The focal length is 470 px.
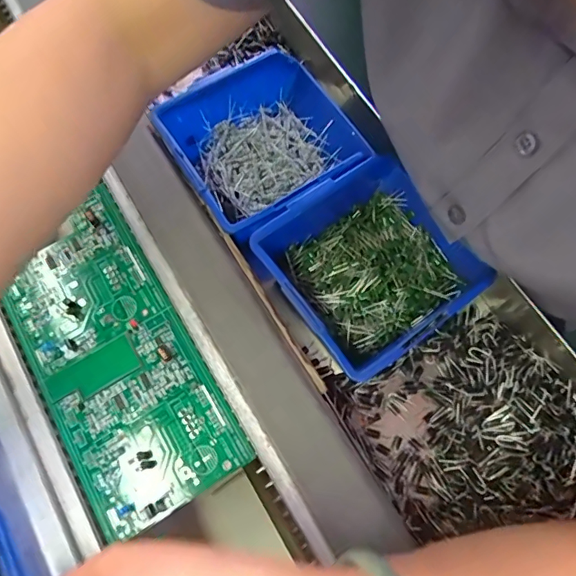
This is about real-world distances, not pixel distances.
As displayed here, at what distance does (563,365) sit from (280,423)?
202 mm

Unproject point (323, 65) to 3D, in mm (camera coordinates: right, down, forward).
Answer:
(32, -198, 424)

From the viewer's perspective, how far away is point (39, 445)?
28.4cm

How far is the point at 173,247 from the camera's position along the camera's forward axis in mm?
323

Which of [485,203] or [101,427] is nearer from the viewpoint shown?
[485,203]

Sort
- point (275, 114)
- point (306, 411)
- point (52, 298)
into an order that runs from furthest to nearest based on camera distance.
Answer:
point (275, 114), point (52, 298), point (306, 411)

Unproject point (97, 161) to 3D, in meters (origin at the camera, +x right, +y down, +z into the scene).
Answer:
(-0.104, -0.069, 0.260)

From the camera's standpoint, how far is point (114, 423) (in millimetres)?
294

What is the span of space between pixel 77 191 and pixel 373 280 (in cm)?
20.0

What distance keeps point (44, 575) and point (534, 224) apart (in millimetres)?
328

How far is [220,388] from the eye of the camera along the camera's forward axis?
11.62 inches

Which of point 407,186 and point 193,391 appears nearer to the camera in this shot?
point 193,391

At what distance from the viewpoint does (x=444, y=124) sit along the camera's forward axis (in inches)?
9.80

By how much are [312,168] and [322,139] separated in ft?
0.082

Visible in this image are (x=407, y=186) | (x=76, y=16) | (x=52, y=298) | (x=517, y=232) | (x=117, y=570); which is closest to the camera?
(x=117, y=570)

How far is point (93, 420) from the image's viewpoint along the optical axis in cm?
29.4

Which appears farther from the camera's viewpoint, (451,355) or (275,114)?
(275,114)

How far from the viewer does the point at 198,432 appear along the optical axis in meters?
0.291

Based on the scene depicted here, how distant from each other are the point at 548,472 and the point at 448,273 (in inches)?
5.59

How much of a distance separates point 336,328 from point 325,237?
0.072 metres

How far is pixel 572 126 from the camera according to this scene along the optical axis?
0.223 metres

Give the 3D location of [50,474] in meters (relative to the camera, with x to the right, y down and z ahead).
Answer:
(-0.139, 0.109, 0.279)

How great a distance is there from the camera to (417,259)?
1.141ft
